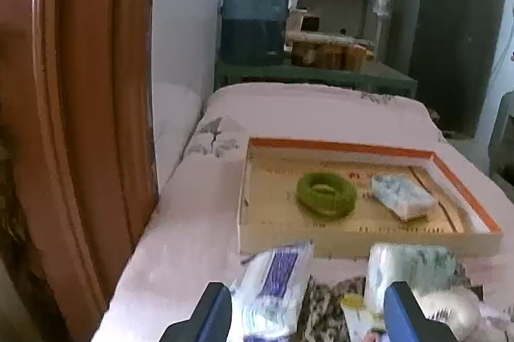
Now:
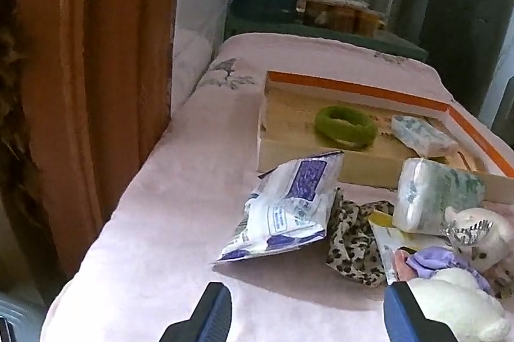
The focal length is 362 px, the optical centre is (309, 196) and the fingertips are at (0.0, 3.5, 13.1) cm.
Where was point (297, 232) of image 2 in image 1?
[268, 333]
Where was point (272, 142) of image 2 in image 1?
[250, 227]
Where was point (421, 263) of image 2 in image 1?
out of view
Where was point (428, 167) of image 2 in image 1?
[393, 253]
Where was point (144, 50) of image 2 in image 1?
[122, 144]
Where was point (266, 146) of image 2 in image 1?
[245, 230]
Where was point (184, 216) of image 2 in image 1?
[172, 307]
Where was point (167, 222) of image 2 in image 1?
[158, 314]
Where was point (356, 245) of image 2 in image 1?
[326, 334]
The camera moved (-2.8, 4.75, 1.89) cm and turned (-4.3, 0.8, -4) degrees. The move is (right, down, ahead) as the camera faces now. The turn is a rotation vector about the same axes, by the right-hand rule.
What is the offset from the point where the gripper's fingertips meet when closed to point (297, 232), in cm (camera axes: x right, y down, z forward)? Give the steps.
Match in image 1: (268, 333)
Lens distortion: too large to triangulate
Estimated depth ≈ 20.2 cm
Right of the camera = (x − centre x) × depth / focal length = (297 − 309) × 20.2 / 362 = -0.7 cm
Down from the camera = (y − centre y) × depth / focal length = (232 − 196) × 20.2 / 362 = 2.0 cm
From the fingertips = (right, down, depth) − fingertips = (-0.7, 2.0, 20.2) − (0.0, 3.5, 13.1) = (-0.7, -1.5, 7.1) cm
Between the fingers? no
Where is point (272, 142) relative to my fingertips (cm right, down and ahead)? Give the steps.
Match in image 1: (250, 227)
Lens distortion: small
With the camera's turn undone = (250, 227) rotated by (4.3, -0.8, 4) degrees = (244, 195)
Disparity in y = 195 − 142 = 53 px
Pixels from centre = 195 − 196 = -1 px
Depth = (focal length × move down − pixels from centre × move ahead) / disparity = (362 × 4.75 − (-1) × 1.89) / 53 = (1719.5 − (-1.89)) / 53 = 1721.39 / 53 = 32.5 cm
Right of the camera = (x − centre x) × depth / focal length = (272 − 309) × 32.5 / 362 = -3.3 cm
Down from the camera = (y − centre y) × depth / focal length = (142 − 196) × 32.5 / 362 = -4.8 cm
From the fingertips = (right, down, depth) − fingertips = (-3.3, -4.8, 32.5) − (0.0, 3.5, 13.1) = (-3.3, -8.3, 19.4) cm
Between the fingers? no
